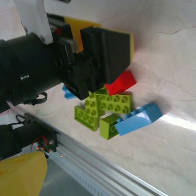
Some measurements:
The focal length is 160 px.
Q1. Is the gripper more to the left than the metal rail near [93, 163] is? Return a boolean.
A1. False

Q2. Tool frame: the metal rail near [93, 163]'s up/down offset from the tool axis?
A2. Down 0.22 m

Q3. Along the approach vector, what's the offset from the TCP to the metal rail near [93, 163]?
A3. 0.19 m

